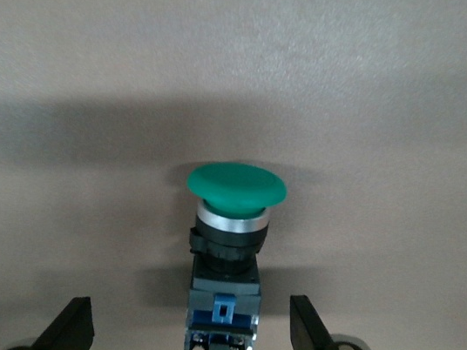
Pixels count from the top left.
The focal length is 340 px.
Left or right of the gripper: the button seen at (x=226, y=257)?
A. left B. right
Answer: B. right
